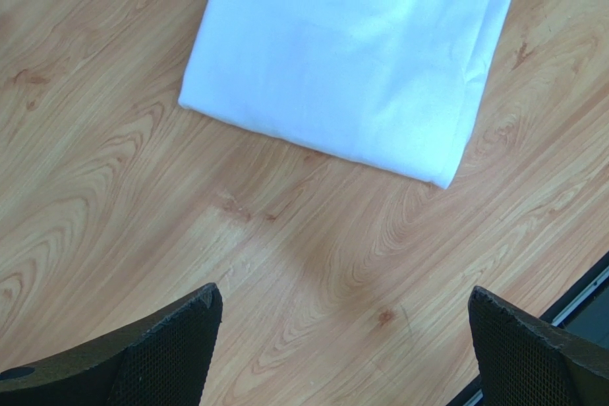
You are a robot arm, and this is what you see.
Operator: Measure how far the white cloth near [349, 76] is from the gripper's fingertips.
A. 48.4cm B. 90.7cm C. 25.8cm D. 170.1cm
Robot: C. 25.8cm
